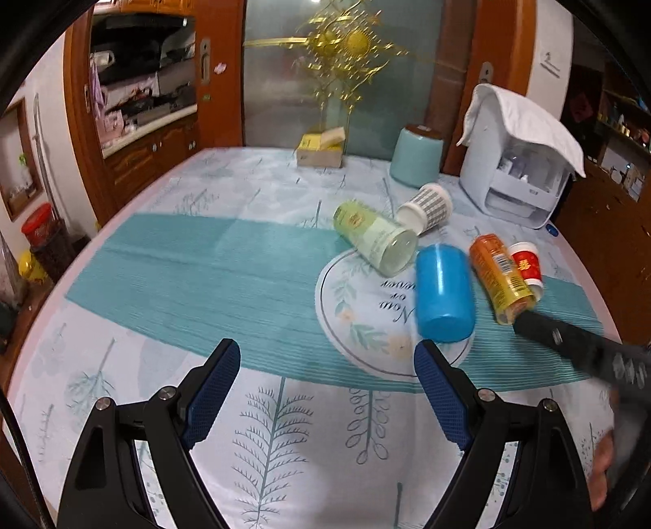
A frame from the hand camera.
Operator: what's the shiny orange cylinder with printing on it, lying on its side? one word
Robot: Can
Operator: how much farther is the yellow tissue box located at column 320, row 147 compared to the orange cup located at column 501, row 277
Robot: 252 millimeters
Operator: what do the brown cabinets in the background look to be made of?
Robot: They look like they're made of wood.
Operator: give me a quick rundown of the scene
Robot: A gripper is reaching over a round table with a leaf-patterned cover and a wide teal band. Several cups and drink containers are grouped on it, with a small yellow box and a white bin-like container further back. Behind the table are wooden door frames, frosted glass with a gold ornament, and a kitchen area.
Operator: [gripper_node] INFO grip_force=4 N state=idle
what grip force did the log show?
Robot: 4 N
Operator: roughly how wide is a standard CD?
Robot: A standard CD is about 12 cm across.
